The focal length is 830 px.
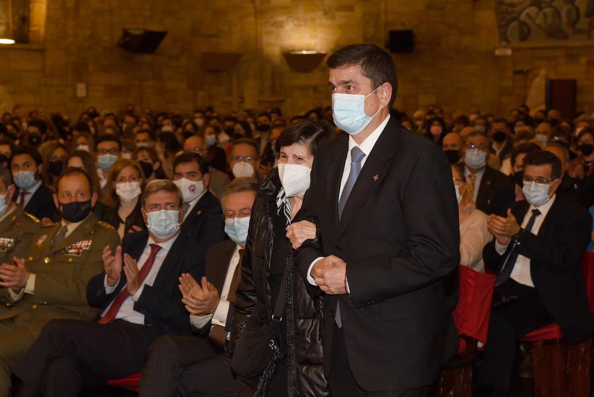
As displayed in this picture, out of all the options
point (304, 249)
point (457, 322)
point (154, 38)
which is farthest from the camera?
point (154, 38)

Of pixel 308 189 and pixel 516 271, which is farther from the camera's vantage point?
pixel 516 271

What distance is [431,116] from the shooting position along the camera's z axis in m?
14.1

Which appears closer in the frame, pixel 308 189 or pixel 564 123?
pixel 308 189

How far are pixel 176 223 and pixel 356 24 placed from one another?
2194 cm

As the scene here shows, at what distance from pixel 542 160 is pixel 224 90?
21045 mm

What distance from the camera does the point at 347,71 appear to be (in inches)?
104

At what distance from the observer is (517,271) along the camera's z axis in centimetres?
517

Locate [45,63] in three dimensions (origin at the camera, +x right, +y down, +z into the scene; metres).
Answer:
(-6.99, -3.74, 22.96)

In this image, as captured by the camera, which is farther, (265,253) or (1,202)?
(1,202)

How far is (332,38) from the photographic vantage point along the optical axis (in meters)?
25.8

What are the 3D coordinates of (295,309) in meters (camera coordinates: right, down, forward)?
(0.00, 0.40, 2.96)

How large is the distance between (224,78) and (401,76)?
5.57 m

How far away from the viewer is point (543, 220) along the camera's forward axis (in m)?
5.12

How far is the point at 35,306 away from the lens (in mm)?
4856

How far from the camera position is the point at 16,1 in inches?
893

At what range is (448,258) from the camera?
2.50 meters

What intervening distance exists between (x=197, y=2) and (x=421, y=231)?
77.4 ft

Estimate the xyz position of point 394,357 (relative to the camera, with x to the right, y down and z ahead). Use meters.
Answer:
(0.29, 0.48, 2.51)

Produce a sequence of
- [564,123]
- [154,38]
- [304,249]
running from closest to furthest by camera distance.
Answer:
[304,249]
[564,123]
[154,38]

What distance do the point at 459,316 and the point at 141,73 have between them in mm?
21247

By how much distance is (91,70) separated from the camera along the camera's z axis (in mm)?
23774

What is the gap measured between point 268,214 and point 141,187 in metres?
3.55
